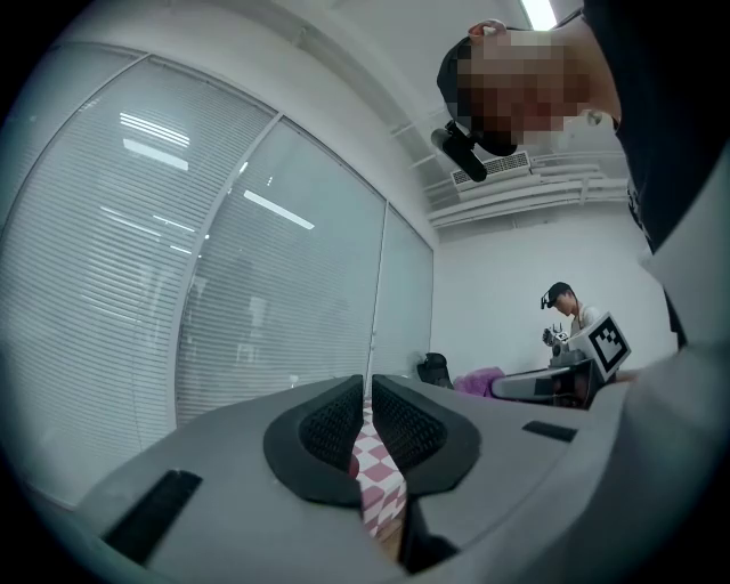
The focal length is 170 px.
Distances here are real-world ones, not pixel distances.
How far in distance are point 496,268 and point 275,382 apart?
2.421 metres

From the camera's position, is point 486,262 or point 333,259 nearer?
point 333,259

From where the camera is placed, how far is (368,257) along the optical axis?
50.31 inches

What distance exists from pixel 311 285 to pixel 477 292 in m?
1.889

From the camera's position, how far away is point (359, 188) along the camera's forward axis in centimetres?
126.6

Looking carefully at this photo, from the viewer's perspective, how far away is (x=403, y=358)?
1518mm

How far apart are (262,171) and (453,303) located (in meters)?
2.205

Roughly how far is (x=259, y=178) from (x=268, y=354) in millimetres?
875

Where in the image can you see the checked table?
[375,485]

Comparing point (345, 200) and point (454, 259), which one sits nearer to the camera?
point (345, 200)

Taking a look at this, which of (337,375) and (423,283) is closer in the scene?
(337,375)

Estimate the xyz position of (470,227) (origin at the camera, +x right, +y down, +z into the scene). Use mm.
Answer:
(1498, -916, 2197)

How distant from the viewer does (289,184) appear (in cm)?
82.6

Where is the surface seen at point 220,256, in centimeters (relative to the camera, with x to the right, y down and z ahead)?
(-61.3, -14.5, 58.7)

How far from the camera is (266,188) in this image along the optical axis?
73.3cm

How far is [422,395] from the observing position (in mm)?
73

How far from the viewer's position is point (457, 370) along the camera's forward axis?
5.634ft

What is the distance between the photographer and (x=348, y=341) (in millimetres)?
1073
